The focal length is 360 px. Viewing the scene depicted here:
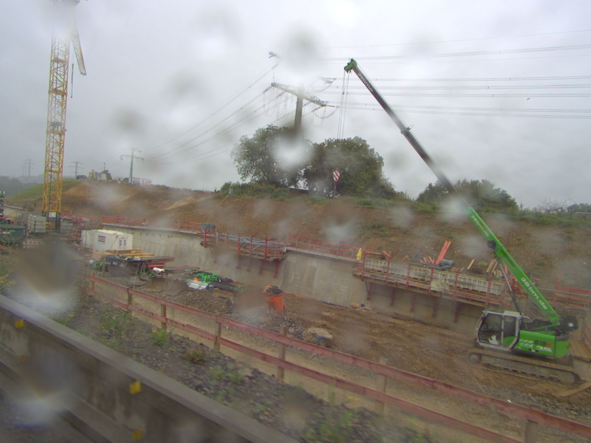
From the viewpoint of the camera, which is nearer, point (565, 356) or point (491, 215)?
point (565, 356)

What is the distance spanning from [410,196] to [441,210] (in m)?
14.6

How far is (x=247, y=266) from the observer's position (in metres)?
40.6

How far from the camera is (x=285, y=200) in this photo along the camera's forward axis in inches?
2080

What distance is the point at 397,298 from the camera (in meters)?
30.3

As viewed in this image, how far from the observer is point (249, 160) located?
234 ft

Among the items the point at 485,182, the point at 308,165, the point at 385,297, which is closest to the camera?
the point at 385,297

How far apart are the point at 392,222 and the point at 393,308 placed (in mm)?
12545

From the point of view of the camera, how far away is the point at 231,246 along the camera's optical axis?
40.3 meters

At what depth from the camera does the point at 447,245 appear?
3380 centimetres

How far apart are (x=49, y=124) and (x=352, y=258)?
42.6m

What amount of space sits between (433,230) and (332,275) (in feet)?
38.3

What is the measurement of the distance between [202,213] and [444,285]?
4032 cm

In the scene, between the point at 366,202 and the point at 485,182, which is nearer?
the point at 366,202

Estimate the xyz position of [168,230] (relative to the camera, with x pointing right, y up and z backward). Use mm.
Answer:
(-17397, -1143, -50119)

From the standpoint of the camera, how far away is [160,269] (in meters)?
36.9

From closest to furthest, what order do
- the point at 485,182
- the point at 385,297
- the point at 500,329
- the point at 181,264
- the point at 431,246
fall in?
the point at 500,329 → the point at 385,297 → the point at 431,246 → the point at 181,264 → the point at 485,182

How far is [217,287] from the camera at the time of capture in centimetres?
3176

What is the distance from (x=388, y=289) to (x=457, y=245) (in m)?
8.32

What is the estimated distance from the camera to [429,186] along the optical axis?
78502mm

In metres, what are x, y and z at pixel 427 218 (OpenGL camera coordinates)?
(14.35, 0.29, -39.40)

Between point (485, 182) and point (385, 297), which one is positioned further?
point (485, 182)

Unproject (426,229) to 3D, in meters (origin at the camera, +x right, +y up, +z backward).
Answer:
(13.44, -0.80, -37.27)
